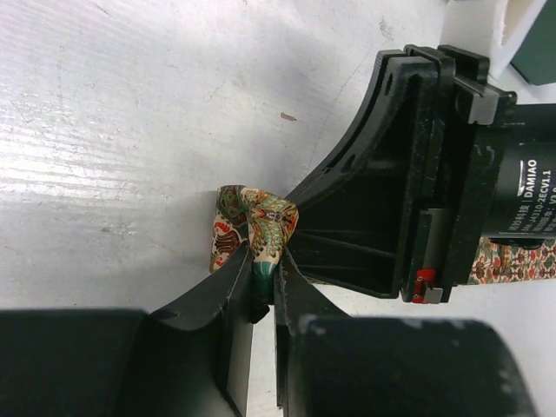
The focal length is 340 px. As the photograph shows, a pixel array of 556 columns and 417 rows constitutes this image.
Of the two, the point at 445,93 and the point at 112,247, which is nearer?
the point at 445,93

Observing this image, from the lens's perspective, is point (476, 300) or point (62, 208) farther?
point (476, 300)

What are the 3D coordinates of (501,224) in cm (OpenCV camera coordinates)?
(8.7, 0.5, 13.1)

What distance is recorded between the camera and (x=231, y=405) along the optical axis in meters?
0.07

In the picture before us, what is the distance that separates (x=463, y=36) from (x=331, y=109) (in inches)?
4.50

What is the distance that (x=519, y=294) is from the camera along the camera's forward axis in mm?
423

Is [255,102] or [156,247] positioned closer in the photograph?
[156,247]

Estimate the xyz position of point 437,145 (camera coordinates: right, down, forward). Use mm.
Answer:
(57, -23, 119)

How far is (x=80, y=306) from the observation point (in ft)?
0.49

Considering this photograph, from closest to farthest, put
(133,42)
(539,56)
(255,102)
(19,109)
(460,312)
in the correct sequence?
(19,109), (133,42), (255,102), (460,312), (539,56)

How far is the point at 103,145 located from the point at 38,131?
0.98 inches

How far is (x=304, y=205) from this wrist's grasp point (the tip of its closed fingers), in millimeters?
27

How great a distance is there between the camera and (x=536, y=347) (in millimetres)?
453

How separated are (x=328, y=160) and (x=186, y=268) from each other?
0.09 metres

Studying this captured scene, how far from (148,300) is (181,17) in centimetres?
14.3

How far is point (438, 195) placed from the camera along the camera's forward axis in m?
0.13

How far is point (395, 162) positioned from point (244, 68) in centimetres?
11.2

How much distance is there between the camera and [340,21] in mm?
240

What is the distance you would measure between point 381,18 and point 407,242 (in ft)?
0.69

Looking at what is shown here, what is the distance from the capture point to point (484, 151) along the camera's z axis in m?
0.11

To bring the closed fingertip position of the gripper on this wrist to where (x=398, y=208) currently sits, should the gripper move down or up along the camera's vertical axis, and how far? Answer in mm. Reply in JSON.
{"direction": "up", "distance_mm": 19}

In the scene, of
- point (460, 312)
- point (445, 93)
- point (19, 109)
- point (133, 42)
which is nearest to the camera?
point (445, 93)

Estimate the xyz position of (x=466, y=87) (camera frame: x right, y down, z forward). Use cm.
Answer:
(5.9, -3.9, 10.4)

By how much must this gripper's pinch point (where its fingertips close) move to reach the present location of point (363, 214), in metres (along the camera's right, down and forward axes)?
(0.044, -0.016, 0.002)

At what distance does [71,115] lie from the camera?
0.15 m

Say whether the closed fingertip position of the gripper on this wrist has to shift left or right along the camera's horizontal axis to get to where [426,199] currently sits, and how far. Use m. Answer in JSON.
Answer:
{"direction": "right", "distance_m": 0.062}

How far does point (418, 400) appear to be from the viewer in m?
0.03
